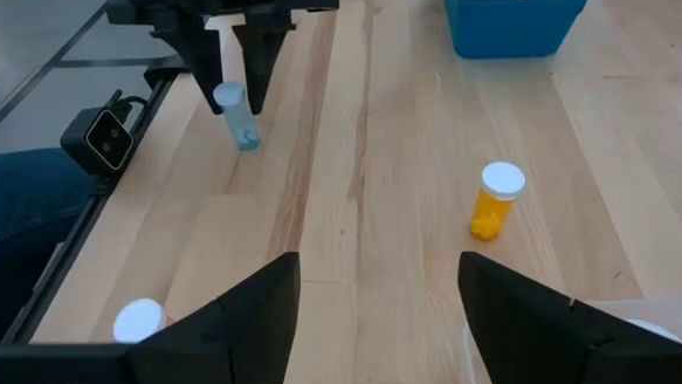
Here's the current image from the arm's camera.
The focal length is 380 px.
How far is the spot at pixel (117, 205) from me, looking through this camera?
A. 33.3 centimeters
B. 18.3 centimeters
A.

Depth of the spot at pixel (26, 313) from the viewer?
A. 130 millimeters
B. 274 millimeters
B.

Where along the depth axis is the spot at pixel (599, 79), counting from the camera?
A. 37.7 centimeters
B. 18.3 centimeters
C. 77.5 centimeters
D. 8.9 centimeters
A.

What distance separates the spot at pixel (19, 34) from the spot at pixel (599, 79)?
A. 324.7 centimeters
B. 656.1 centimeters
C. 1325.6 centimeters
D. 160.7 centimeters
A.

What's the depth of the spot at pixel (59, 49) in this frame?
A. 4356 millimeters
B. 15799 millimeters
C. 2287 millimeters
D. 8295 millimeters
C.

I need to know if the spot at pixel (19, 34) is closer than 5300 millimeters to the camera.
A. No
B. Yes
B.

